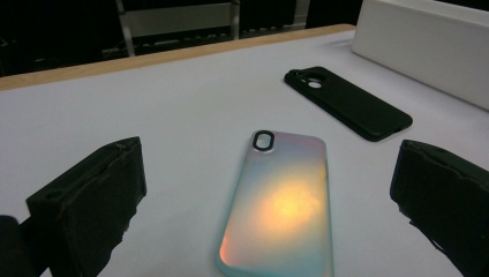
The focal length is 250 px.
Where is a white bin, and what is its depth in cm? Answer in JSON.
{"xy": [426, 44], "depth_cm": 36.1}
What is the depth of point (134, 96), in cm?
31.4
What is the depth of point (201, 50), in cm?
49.6
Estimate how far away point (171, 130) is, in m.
0.267
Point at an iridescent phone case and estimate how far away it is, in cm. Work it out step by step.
Location: (283, 202)
Opposite edges: (232, 203), (328, 203)
Size in pixels = 328 - 232 = 96 px
Physical size ≈ 7.4 cm
Distance = focal length * physical size / size in pixels = 250 * 7.4 / 96 = 19.3 cm
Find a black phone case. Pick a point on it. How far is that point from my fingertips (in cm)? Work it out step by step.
Where the fingertips would meet: pixel (265, 155), depth ≈ 11.4 cm
Black phone case: pixel (346, 100), depth ≈ 31.6 cm
Ahead = object depth - fingertip depth = 31.6 - 11.4 = 20.2 cm
Right of the fingertips ≈ 11.9 cm
Down from the fingertips ≈ -5.5 cm
Distance = sqrt(ahead^2 + right^2 + down^2) = sqrt(20.2^2 + 11.9^2 + (-5.5)^2) = 24.1 cm
